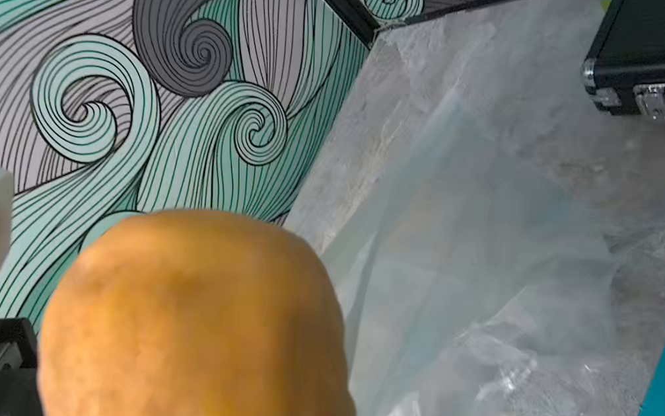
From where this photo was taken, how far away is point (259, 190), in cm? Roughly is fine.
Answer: Point (259, 190) sits about 77 cm away.
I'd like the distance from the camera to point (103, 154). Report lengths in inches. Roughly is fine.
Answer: Roughly 23 in.
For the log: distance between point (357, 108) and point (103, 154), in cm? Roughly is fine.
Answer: They're about 40 cm apart.
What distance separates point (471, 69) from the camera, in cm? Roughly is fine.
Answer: Depth: 62 cm.
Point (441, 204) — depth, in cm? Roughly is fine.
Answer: The depth is 55 cm.
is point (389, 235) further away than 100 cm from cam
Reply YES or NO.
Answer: NO
